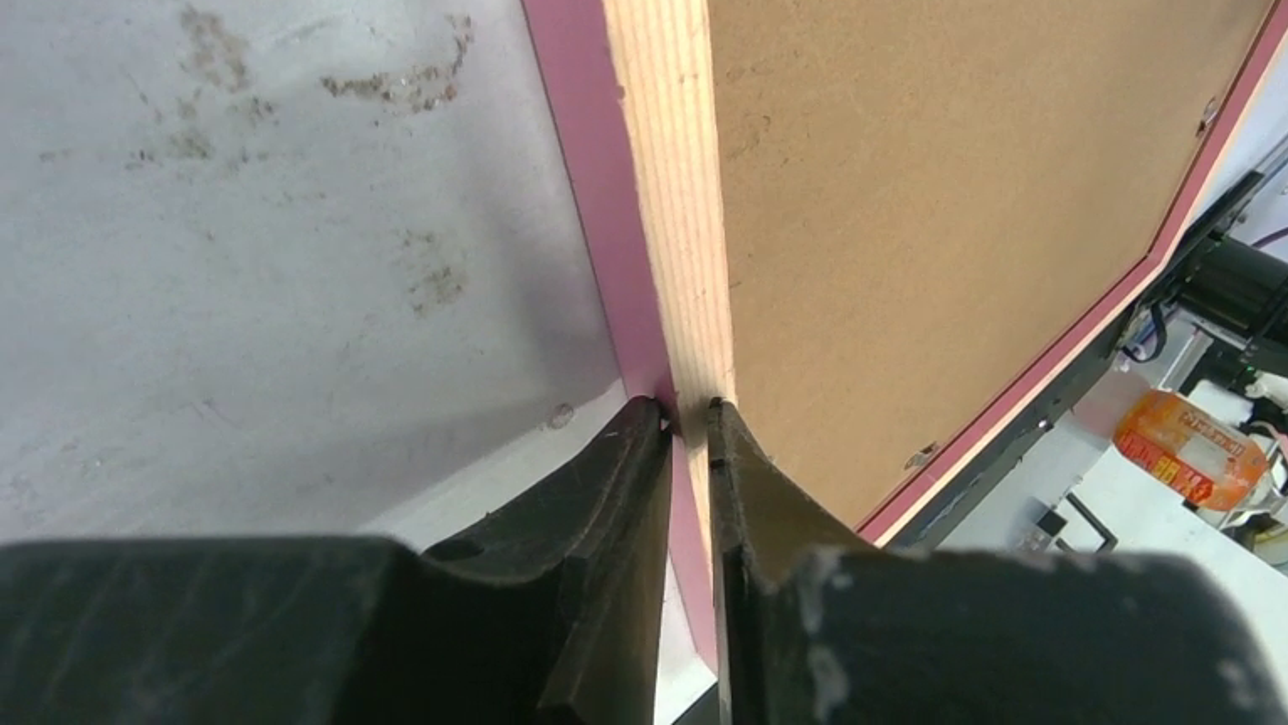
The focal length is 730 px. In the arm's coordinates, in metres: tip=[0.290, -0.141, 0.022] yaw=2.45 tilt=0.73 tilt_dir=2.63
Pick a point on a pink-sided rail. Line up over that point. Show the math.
Pink-sided rail: at (621, 246)
Where the gripper would land: (642, 374)
Error right in the image ≈ -0.007 m
Error up in the image ≈ 0.043 m
Image right, in the arm's axes = (cos(yaw), sin(yaw)) = (cos(2.45), sin(2.45)) = (-0.770, 0.638)
Image up, in the arm's axes = (-sin(yaw), cos(yaw)) = (-0.638, -0.770)
Move = error right · image right + error up · image up = -0.007 · (-0.770, 0.638) + 0.043 · (-0.638, -0.770) = (-0.022, -0.038) m
Target = tip + move = (0.290, -0.141) + (-0.022, -0.038) = (0.268, -0.179) m
Distance to move = √((-0.022)² + (-0.038)²) = 0.044 m
Lined up before moving (within 0.02 m)? 0.044 ≥ 0.02, so no
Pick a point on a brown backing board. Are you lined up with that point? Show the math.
Brown backing board: at (972, 68)
Where the gripper would land: (642, 374)
Error right in the image ≈ 0.099 m
Error up in the image ≈ 0.040 m
Image right, in the arm's axes = (cos(yaw), sin(yaw)) = (cos(2.45), sin(2.45)) = (-0.770, 0.638)
Image up, in the arm's axes = (-sin(yaw), cos(yaw)) = (-0.638, -0.770)
Move = error right · image right + error up · image up = 0.099 · (-0.770, 0.638) + 0.040 · (-0.638, -0.770) = (-0.102, 0.032) m
Target = tip + move = (0.290, -0.141) + (-0.102, 0.032) = (0.188, -0.109) m
Distance to move = √((-0.102)² + 0.032²) = 0.107 m
Lined up (within 0.02 m)? 0.107 ≥ 0.02, so no
